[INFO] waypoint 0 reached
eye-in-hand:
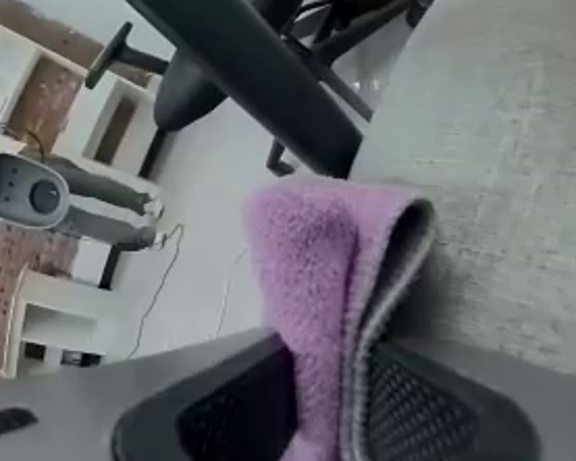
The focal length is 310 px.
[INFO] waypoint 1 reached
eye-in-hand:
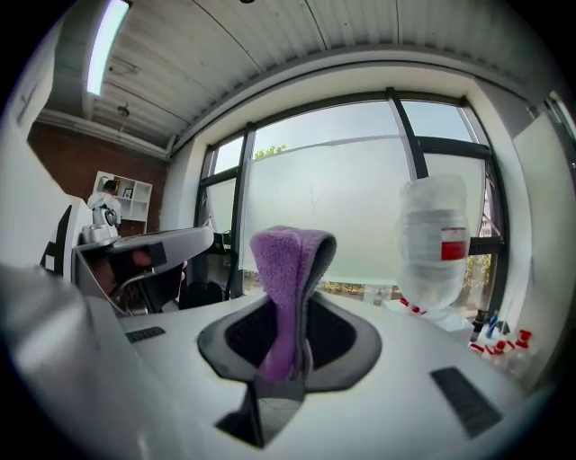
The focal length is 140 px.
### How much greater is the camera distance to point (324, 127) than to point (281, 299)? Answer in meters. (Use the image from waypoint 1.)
1.055 m

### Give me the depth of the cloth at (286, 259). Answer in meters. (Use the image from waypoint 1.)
0.089 m

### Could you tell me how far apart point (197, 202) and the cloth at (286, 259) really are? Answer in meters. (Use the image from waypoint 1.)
2.238 m

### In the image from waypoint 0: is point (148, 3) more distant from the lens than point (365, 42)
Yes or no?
No

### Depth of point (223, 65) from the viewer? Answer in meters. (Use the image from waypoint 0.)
0.127 m

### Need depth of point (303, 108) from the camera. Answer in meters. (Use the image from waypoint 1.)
1.219 m

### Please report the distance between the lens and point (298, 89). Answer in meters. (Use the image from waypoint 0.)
0.142 m

